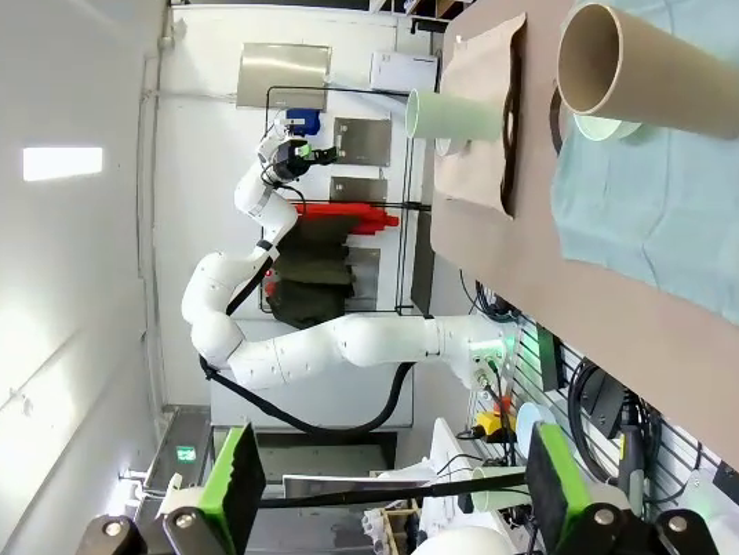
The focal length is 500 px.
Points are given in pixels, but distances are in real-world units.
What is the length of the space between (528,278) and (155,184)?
4.150m

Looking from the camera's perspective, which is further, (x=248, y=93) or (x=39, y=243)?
(x=248, y=93)

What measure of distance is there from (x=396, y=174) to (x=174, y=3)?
256.5 cm

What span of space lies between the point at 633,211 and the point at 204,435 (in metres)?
4.853

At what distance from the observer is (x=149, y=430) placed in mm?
4209

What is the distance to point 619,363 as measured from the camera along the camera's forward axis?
1.687 feet

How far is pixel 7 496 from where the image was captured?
1.765 meters

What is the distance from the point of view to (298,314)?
433.7 cm

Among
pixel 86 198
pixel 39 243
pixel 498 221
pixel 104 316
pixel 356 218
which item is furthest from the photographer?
pixel 356 218

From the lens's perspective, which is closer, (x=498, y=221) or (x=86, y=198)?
(x=498, y=221)

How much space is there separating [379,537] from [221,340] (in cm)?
248.4

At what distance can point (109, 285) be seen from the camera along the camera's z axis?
10.587 ft

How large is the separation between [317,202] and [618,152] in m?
3.876

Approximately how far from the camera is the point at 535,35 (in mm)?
690

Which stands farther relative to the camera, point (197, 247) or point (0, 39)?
point (197, 247)

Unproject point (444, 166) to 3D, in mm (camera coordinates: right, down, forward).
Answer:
(171, -255, 1119)

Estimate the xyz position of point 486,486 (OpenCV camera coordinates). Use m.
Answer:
(0.197, 0.356, 0.786)

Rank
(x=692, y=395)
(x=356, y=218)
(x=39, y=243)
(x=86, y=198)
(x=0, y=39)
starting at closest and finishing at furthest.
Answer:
1. (x=692, y=395)
2. (x=0, y=39)
3. (x=39, y=243)
4. (x=86, y=198)
5. (x=356, y=218)

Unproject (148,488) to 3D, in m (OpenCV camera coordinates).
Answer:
(-1.867, 1.738, 3.649)

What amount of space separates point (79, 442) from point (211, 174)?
100.08 inches

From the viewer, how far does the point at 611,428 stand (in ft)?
2.324

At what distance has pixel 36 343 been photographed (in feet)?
7.185

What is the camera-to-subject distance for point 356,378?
4664 millimetres
